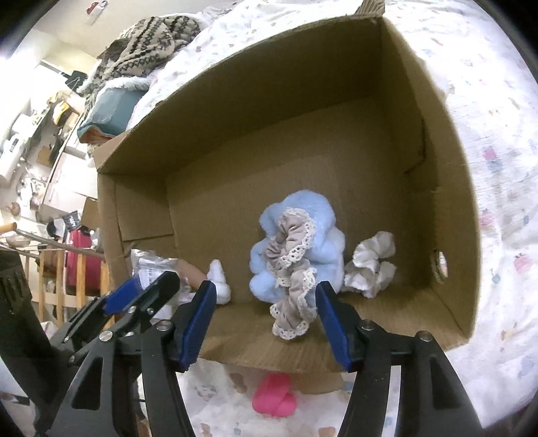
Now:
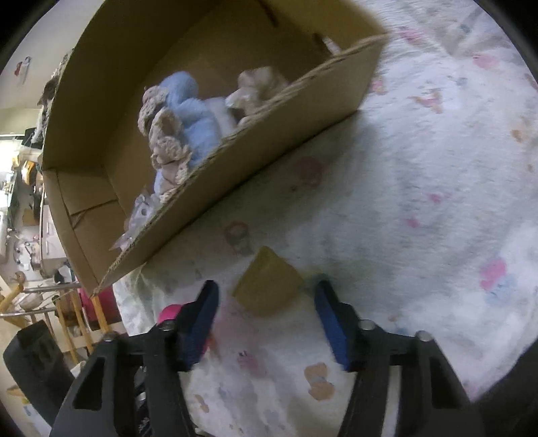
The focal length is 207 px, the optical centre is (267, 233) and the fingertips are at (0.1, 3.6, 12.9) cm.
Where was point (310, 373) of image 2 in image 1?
[322, 432]
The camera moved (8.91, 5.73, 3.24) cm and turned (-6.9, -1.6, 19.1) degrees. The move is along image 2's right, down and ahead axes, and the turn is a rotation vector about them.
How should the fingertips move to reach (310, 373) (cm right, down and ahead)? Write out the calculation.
Same point in image 1: (322, 432)
Lens distortion: too large to triangulate
Estimated depth ≈ 11.3 cm
Right of the camera ≈ 2.9 cm
Down from the camera ≈ 9.3 cm
From the fingertips = (right, down, depth) - fingertips = (2.9, 9.3, 11.3) - (0.1, 3.6, 12.9) = (2.8, 5.7, -1.6) cm
Between the fingers? no
